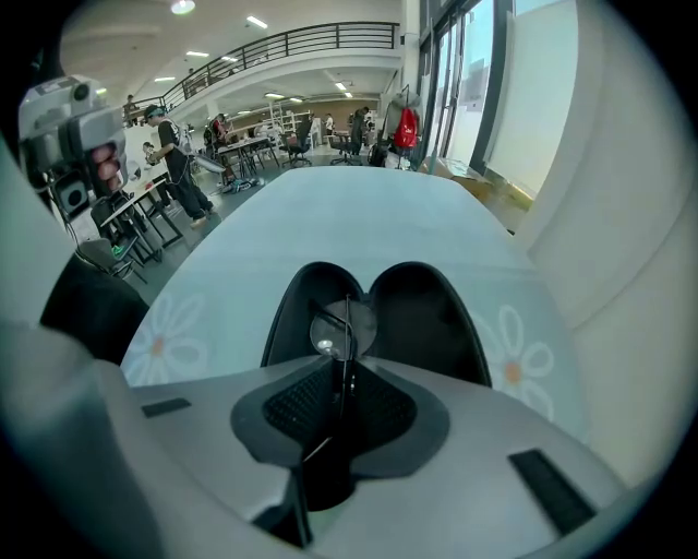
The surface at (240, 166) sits 267.7 cm from the camera.
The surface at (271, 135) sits 330.2 cm from the camera.
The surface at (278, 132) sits 330.2 cm from the camera.
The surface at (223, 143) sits 237.5 cm from the camera.
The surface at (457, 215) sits 28.6 cm from the camera.
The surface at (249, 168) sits 288.0 cm from the camera.
